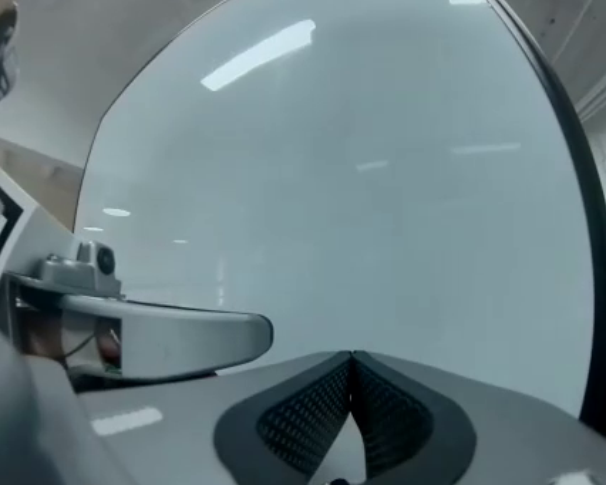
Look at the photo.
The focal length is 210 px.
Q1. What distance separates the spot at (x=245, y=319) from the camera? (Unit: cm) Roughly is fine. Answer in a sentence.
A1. The camera is separated from the spot at (x=245, y=319) by 11 centimeters.

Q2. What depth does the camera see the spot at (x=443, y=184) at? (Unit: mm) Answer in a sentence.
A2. Along the camera's viewing axis, the spot at (x=443, y=184) is 173 millimeters out.

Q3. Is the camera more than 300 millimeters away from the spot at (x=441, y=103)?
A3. nope

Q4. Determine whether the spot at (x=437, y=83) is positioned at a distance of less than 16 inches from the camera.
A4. yep

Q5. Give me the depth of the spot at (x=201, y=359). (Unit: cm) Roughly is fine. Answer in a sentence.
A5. The distance from the camera to the spot at (x=201, y=359) is 9 centimeters.

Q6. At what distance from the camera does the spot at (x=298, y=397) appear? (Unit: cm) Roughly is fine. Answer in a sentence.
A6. The camera is separated from the spot at (x=298, y=397) by 7 centimeters.

